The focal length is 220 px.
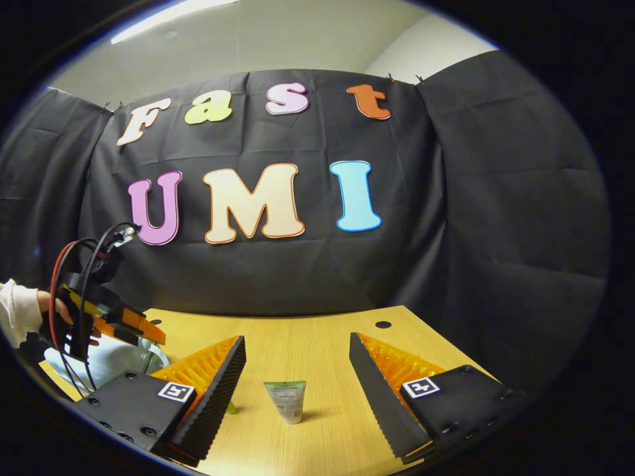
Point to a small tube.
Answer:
(284,400)

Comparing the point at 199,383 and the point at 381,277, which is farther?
the point at 381,277

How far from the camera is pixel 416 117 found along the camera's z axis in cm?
85.4

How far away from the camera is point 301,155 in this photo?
2.644 ft

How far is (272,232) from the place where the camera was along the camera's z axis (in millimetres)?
753

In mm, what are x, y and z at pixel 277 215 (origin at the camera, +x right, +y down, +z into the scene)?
(-144, -95, 761)

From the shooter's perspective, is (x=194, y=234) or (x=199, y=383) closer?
(x=199, y=383)

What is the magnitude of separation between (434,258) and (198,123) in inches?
50.03

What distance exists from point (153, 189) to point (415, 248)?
113.3 cm

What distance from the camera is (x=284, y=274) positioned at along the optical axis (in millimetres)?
752

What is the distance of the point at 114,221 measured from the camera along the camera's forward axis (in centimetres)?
64.1

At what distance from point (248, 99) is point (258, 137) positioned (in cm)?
29.4

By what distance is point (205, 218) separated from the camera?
71.1 centimetres

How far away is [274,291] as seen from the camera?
2.461 feet

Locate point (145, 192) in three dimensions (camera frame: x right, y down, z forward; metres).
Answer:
(-0.720, -0.234, 0.665)

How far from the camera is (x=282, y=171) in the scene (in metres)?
0.785

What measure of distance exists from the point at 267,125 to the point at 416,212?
2.506 ft
